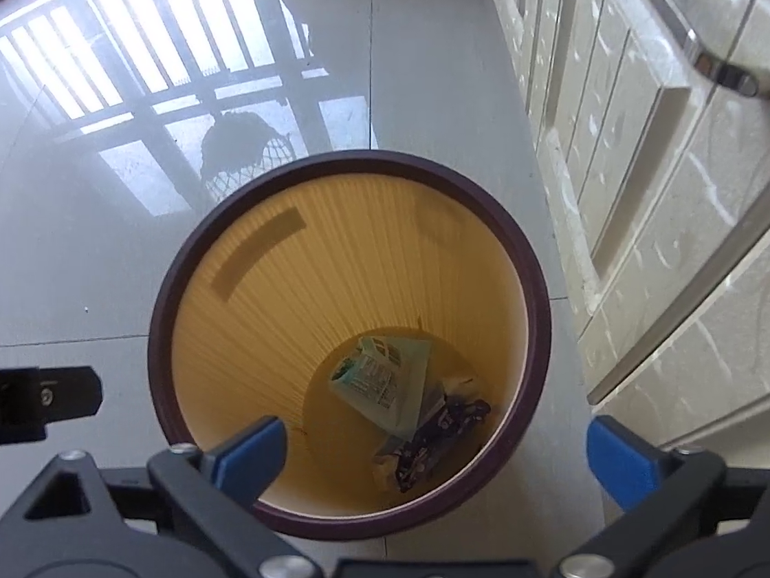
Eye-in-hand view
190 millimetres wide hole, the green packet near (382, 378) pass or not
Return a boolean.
true
